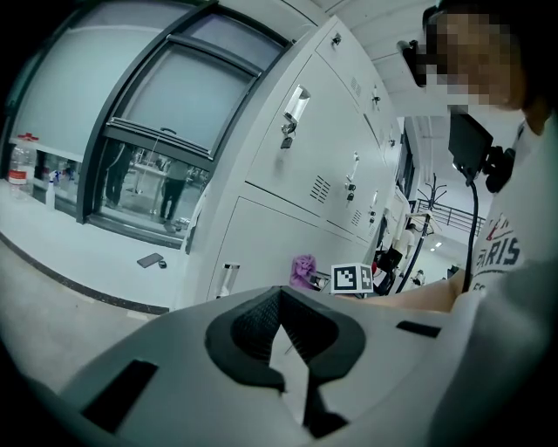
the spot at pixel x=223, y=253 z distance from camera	264 mm
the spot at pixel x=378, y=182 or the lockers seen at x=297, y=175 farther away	the spot at pixel x=378, y=182
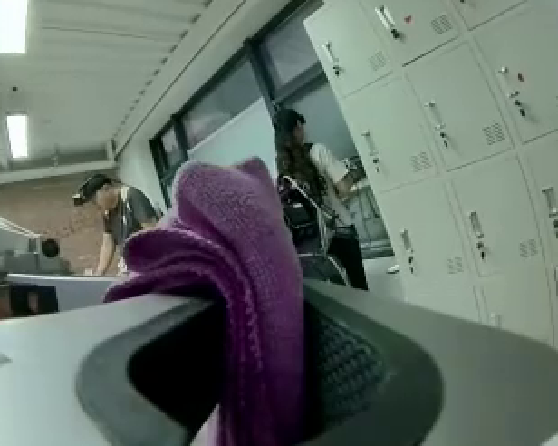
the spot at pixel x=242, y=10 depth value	1888 mm
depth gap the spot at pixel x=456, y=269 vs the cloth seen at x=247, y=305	1000 mm
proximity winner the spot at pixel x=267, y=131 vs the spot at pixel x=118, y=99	the spot at pixel x=267, y=131
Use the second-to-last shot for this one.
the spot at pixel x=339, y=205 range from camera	439 mm
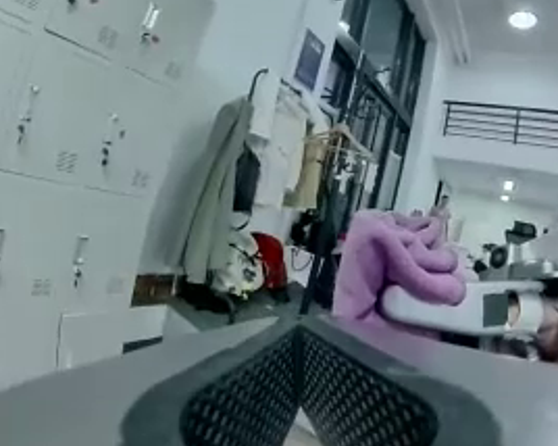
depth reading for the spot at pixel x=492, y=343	171 mm
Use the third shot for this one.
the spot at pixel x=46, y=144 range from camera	897 mm
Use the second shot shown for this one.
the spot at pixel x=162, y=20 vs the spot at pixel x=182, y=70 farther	the spot at pixel x=182, y=70
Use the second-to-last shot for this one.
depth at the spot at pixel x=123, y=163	4191 mm
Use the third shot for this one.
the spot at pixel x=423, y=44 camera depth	5267 mm
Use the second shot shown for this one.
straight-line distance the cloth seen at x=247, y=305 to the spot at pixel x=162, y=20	2832 mm
